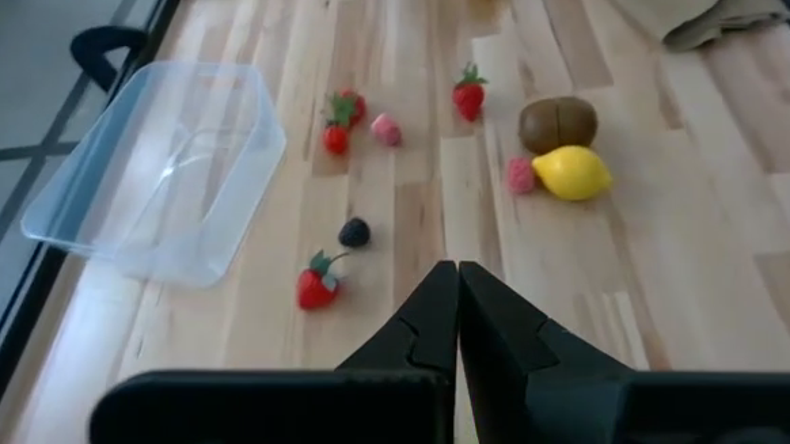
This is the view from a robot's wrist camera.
Relative to the gripper, the kiwi is on the right.
Projected onto the approach axis, the distance from the fingertips to the small dark berry comes to 230 mm.
Your fingertips get to the strawberry at [467, 95] if you move the hand 29 mm to the right, 14 mm up and 322 mm forward.
Looking through the camera, the kiwi is about 356 mm away.
